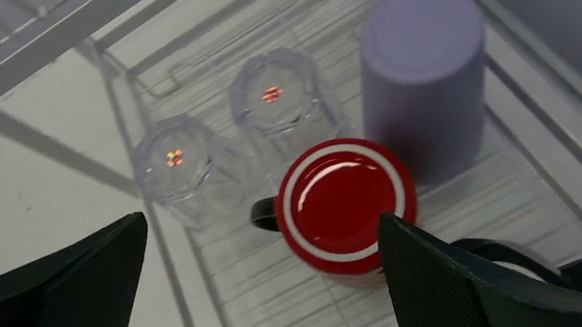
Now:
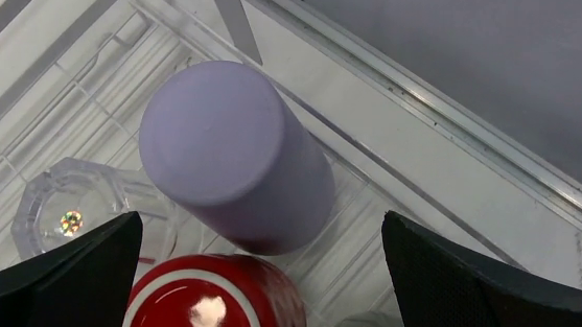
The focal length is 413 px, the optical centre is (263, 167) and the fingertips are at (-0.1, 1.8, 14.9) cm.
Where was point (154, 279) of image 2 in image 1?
[325, 147]
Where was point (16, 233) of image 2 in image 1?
[232, 92]
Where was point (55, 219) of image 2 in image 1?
[263, 89]
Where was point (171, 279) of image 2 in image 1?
[339, 150]
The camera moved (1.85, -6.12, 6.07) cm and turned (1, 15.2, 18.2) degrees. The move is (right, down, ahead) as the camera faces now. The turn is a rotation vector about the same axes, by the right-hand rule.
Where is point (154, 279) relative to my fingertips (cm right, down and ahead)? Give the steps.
Match in image 1: (325, 147)
Lens distortion: small
Corrected for the turn = (325, 147) rotated by (-1, -15.2, -18.2) degrees = (208, 153)
Disparity in y = 153 - 279 = -126 px
Pixels from centre = 153 - 167 = -14 px
Depth = (focal length * move down - pixels from centre * move ahead) / disparity = (413 * (-6.12) - (-14) * 6.07) / (-126) = (-2527.56 - (-84.98)) / (-126) = -2442.58 / (-126) = 19.4 cm
Right of the camera = (x - centre x) * depth / focal length = (154 - 263) * 19.4 / 413 = -5.1 cm
Down from the camera = (y - centre y) * depth / focal length = (279 - 167) * 19.4 / 413 = 5.3 cm
From the fingertips = (right, down, depth) - fingertips = (-5.1, 5.3, 19.4) - (-0.1, 1.8, 14.9) = (-5.0, 3.5, 4.5) cm
Between the fingers? no
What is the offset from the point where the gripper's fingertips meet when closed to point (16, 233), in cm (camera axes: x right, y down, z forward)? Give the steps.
Match in image 1: (232, 92)
Lens distortion: small
Corrected for the turn = (232, 92) rotated by (-1, -15.2, -18.2) degrees = (96, 127)
Disparity in y = 127 - 233 = -106 px
Pixels from centre = 127 - 167 = -40 px
Depth = (focal length * move down - pixels from centre * move ahead) / disparity = (413 * (-6.12) - (-40) * 6.07) / (-106) = (-2527.56 - (-242.8)) / (-106) = -2284.76 / (-106) = 21.6 cm
Right of the camera ~ -13.1 cm
Down from the camera ~ 3.5 cm
From the fingertips = (right, down, depth) - fingertips = (-13.1, 3.5, 21.6) - (-0.1, 1.8, 14.9) = (-13.0, 1.7, 6.7) cm
Between the fingers? no
